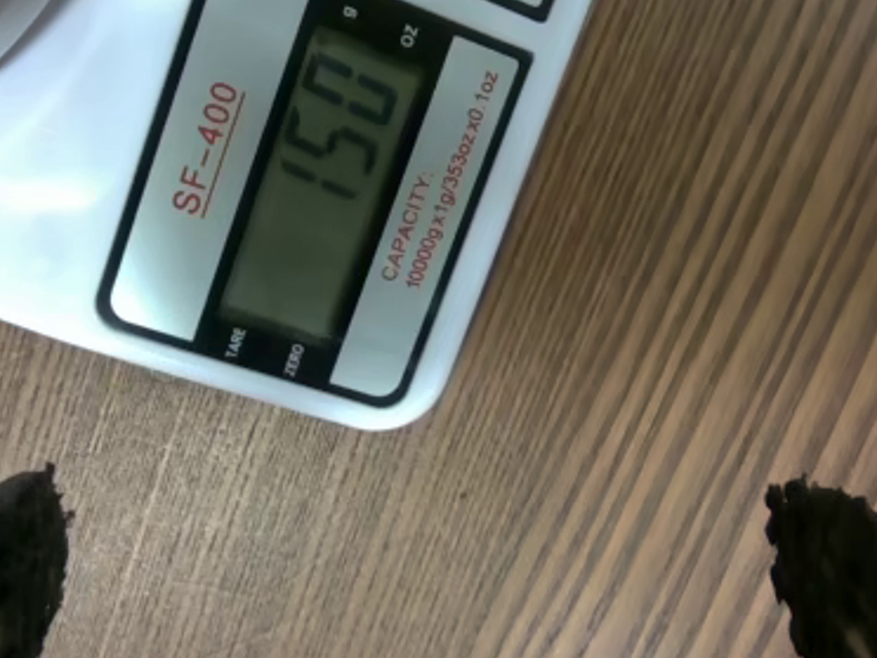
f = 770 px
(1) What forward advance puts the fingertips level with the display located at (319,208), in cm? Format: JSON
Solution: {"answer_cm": 5.0}
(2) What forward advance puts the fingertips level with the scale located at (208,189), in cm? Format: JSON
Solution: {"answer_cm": 4.8}
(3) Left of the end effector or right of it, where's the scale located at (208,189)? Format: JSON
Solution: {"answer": "left"}
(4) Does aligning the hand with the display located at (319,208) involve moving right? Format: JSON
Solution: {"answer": false}
